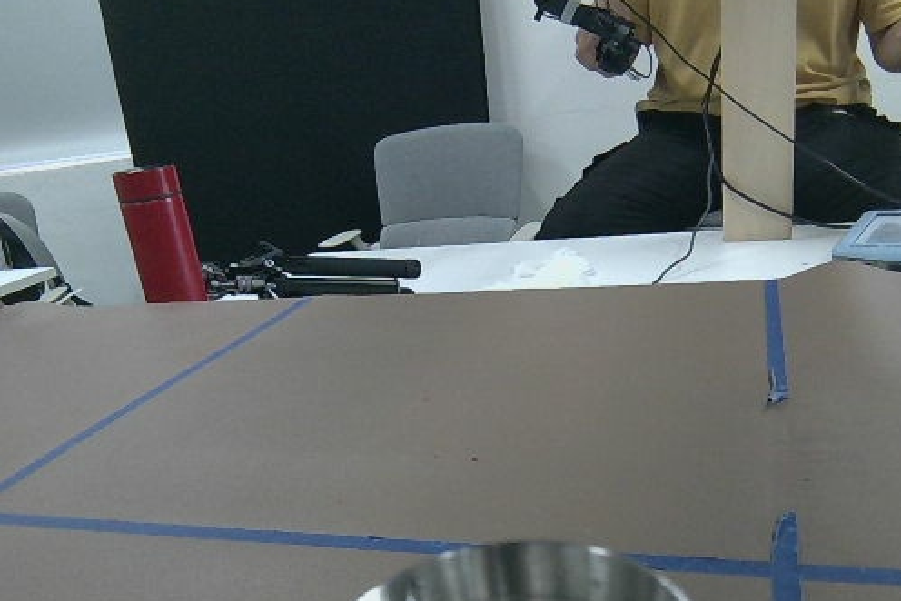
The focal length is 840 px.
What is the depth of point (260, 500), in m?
0.412
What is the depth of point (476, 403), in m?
0.492
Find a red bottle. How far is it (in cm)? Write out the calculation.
Pixel: (155, 229)
Edge pixels: (131, 244), (191, 229)
Apparent span = sqrt((191 - 131)**2 + (244 - 229)**2) = 62 px
Physical span ~ 6.2 cm
Depth = focal length * physical span / apparent span = 840 * 6.2 / 62 = 84.0 cm
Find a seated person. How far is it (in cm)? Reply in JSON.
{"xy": [827, 60], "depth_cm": 148.7}
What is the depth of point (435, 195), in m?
2.366
